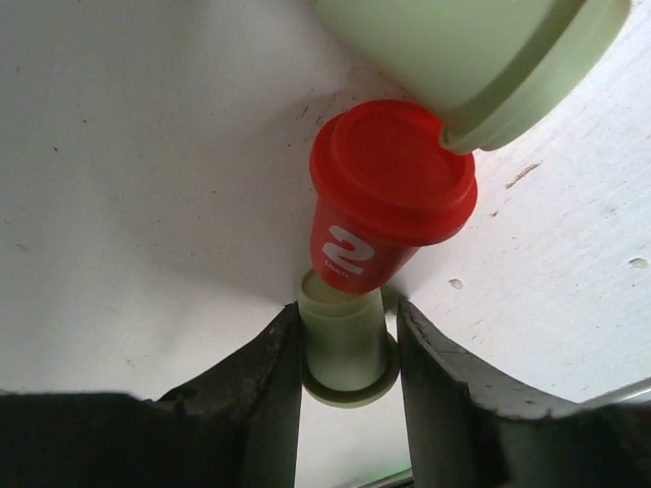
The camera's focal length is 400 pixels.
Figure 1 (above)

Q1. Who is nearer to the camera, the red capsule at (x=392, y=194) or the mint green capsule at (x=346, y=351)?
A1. the red capsule

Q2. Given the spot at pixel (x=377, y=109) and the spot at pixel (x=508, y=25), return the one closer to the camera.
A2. the spot at pixel (x=508, y=25)

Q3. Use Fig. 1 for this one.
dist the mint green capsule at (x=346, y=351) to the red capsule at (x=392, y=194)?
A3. 64 mm

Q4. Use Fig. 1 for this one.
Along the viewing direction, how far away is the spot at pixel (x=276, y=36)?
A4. 86 mm

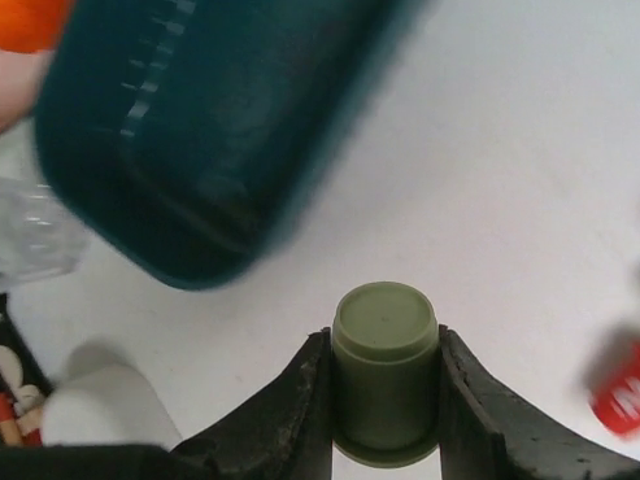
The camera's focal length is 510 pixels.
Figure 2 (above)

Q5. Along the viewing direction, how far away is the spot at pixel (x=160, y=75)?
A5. 337 mm

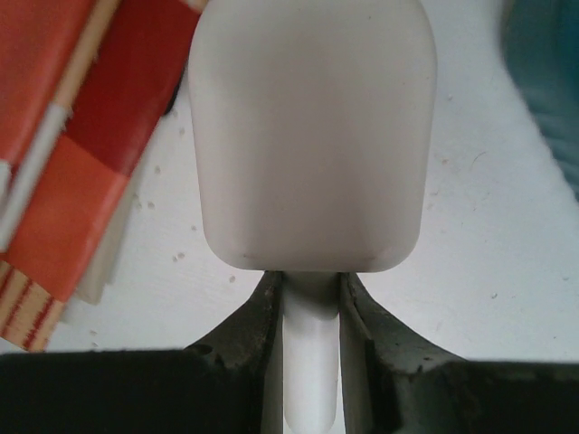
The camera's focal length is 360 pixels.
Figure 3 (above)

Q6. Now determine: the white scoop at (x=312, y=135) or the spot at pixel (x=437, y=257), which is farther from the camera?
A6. the spot at pixel (x=437, y=257)

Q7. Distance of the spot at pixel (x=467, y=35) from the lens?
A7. 186 mm

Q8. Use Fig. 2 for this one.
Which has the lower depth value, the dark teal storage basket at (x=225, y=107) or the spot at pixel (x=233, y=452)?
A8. the spot at pixel (x=233, y=452)

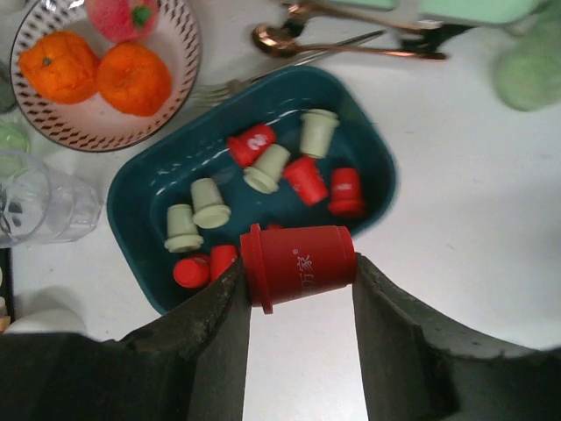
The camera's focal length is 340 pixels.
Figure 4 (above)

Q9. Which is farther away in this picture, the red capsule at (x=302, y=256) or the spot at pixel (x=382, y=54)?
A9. the spot at pixel (x=382, y=54)

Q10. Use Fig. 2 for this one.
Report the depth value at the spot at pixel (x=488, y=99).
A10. 268 mm

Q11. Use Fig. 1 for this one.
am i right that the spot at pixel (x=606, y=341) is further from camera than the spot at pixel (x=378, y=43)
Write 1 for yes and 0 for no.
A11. 1

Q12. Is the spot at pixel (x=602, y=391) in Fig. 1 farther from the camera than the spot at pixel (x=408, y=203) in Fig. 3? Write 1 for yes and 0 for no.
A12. 1

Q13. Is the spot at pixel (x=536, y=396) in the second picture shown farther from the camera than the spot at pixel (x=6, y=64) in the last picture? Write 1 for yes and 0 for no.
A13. 0

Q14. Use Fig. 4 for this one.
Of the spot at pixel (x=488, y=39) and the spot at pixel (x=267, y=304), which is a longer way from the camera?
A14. the spot at pixel (x=488, y=39)

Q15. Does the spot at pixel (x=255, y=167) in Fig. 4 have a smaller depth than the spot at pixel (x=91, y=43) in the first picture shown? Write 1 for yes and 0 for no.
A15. 0

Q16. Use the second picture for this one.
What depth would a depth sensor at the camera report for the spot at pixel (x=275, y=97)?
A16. 311 mm

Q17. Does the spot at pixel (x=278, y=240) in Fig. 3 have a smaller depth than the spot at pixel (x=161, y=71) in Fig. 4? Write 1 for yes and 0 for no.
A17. 1

